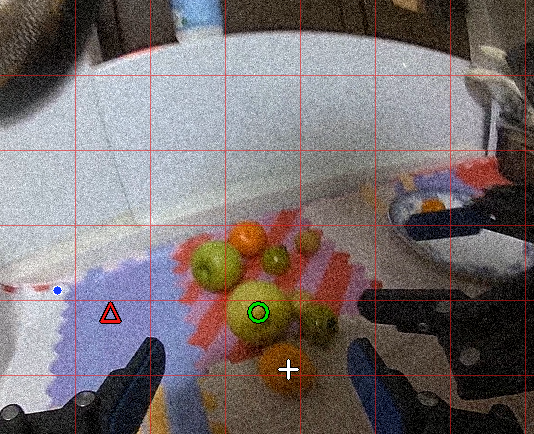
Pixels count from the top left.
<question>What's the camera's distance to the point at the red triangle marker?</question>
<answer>0.255 m</answer>
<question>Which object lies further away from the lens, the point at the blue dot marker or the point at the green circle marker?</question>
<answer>The point at the blue dot marker</answer>
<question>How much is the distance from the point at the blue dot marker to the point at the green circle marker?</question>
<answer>0.280 m</answer>
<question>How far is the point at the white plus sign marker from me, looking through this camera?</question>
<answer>0.157 m</answer>
